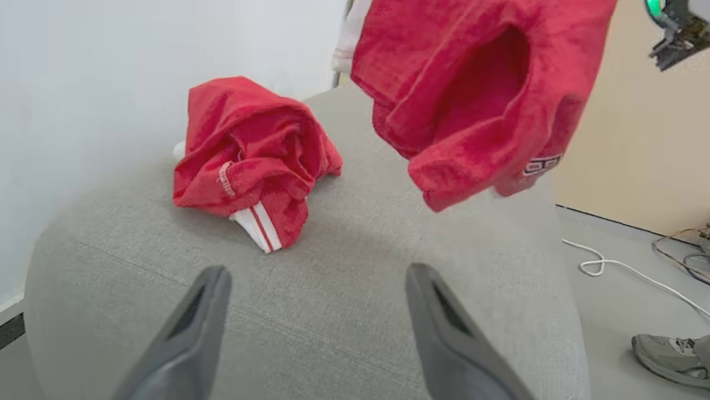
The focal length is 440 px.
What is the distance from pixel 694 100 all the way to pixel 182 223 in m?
1.54

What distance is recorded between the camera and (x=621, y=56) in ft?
4.57

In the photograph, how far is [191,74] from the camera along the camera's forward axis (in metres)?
0.88

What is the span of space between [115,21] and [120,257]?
47.2 cm

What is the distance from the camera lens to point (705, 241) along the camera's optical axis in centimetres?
147.0

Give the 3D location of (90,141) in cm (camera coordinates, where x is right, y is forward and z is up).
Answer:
(-43.2, 68.2, 9.8)

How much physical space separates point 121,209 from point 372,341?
10.93 inches

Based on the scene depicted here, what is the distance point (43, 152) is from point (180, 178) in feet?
1.16

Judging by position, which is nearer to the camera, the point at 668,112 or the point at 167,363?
the point at 167,363

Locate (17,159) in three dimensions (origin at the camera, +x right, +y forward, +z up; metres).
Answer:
(-0.471, 0.564, 0.060)

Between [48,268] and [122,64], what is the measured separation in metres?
0.44

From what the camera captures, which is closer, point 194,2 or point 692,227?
point 194,2

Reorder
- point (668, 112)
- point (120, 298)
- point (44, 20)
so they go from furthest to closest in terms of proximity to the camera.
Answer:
point (668, 112) > point (44, 20) > point (120, 298)

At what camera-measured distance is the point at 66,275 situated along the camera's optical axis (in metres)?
0.38

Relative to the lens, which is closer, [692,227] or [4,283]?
[4,283]

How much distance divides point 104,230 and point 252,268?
0.15 m

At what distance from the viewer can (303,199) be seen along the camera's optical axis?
1.352 ft

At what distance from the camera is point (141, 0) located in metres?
0.71

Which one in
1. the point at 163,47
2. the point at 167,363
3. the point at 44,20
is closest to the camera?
the point at 167,363

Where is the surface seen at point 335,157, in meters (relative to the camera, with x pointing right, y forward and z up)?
(-0.022, 0.480, 0.045)

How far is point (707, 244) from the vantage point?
1.45m

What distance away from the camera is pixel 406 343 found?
34.4cm

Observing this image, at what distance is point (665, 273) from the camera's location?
130.9cm
